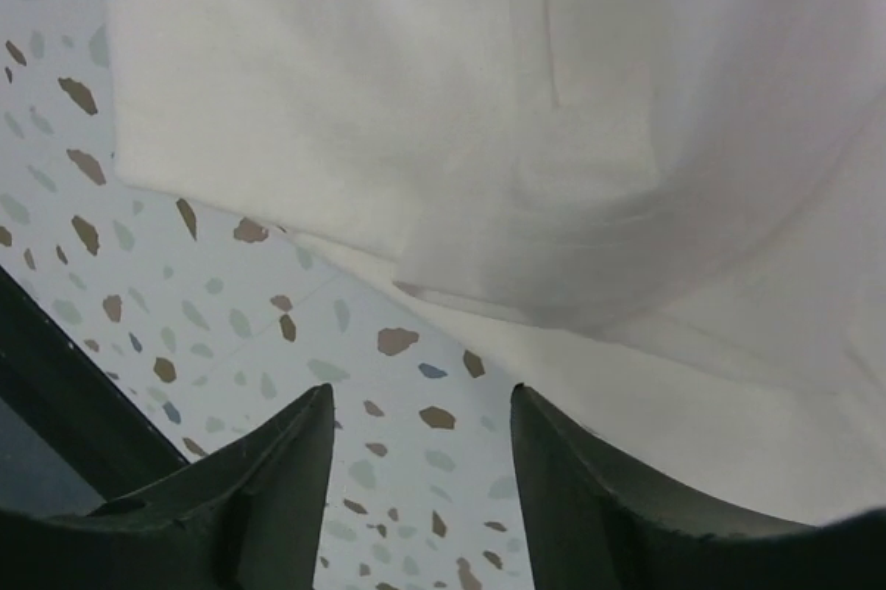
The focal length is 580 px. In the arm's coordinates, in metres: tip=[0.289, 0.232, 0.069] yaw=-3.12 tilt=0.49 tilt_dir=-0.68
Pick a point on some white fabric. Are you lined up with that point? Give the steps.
White fabric: at (615, 155)
Spot straight below the gripper: (492, 290)
Offset right in the picture ≈ 0.033 m
Offset up in the picture ≈ 0.049 m
Picture right, in the arm's axes = (cos(yaw), sin(yaw)) = (cos(-3.12), sin(-3.12)) = (-1.000, -0.022)
Picture up, in the arm's axes = (-sin(yaw), cos(yaw)) = (0.022, -1.000)
Move = offset right × picture right + offset up × picture up = 0.033 × (-1.000, -0.022) + 0.049 × (0.022, -1.000) = (-0.032, -0.050) m
Target = tip + move = (0.289, 0.232) + (-0.032, -0.050) = (0.257, 0.182) m
Distance to move = √((-0.032)² + (-0.050)²) = 0.059 m
Lined up (within 0.02 m)? 0.059 ≥ 0.02, so no
